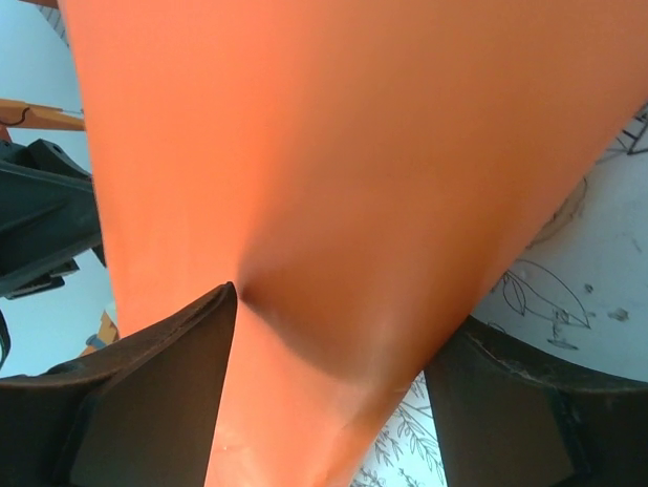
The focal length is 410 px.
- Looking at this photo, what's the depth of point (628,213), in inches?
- 3.8 inches
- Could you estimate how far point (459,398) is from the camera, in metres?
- 0.099 metres
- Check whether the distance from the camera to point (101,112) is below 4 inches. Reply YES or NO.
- NO
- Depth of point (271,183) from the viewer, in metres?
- 0.130 metres
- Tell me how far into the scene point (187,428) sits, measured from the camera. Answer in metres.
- 0.100 metres
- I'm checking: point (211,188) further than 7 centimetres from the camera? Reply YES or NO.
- YES
